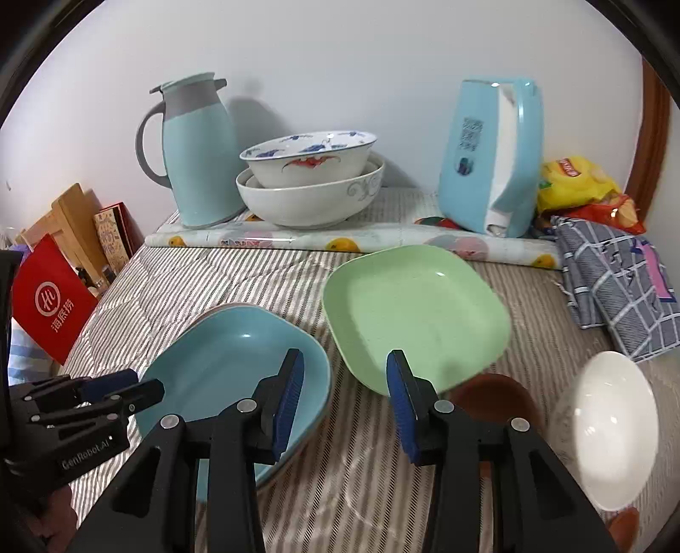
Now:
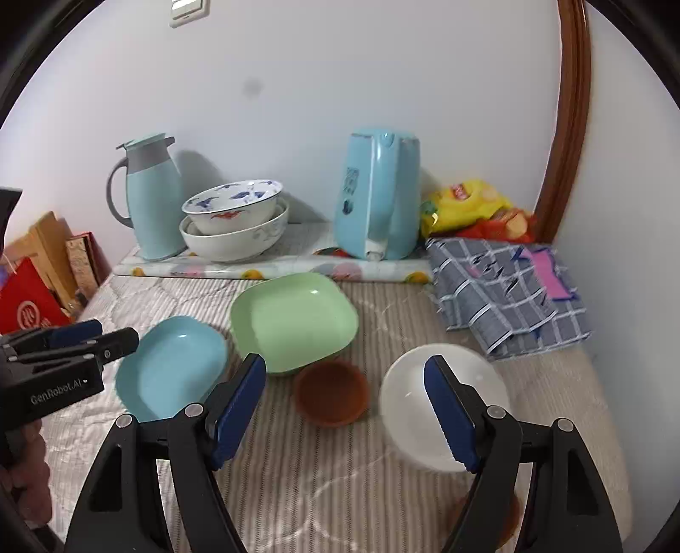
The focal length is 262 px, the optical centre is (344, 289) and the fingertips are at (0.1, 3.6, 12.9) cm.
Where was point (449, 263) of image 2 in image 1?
[587, 248]
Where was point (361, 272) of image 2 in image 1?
[488, 249]
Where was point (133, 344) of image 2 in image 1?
[159, 396]
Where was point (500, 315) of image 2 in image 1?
[640, 315]
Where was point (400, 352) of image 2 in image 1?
[544, 357]
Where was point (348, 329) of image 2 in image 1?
[494, 327]
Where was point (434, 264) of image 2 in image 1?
[567, 247]
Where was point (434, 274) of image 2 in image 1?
[566, 260]
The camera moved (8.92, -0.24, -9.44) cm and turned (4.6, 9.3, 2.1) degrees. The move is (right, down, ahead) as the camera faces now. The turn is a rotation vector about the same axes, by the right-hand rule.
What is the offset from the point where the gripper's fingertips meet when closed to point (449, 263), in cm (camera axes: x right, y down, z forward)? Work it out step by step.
In image 1: (587, 248)
Lens distortion: too large to triangulate
Depth by eye ≈ 32.9 cm
Right of the camera ≈ 14.0 cm
Down from the camera ≈ -3.5 cm
From the fingertips = (right, down, depth) - fingertips = (14.0, -3.5, 32.9) - (0.1, 3.6, 12.9) = (13.9, -7.1, 20.0) cm
Is that point where the fingertips would close? no
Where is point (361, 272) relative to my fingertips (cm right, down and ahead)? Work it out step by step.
In image 1: (488, 249)
Lens distortion: too large to triangulate
Depth by eye ≈ 37.9 cm
Right of the camera = (x - centre x) * depth / focal length = (361 - 344) * 37.9 / 262 = 2.5 cm
Down from the camera = (y - centre y) * depth / focal length = (272 - 289) * 37.9 / 262 = -2.5 cm
From the fingertips = (right, down, depth) - fingertips = (2.5, -2.5, 37.9) - (0.1, 3.6, 12.9) = (2.4, -6.1, 25.0) cm
Is that point where the fingertips would close? no
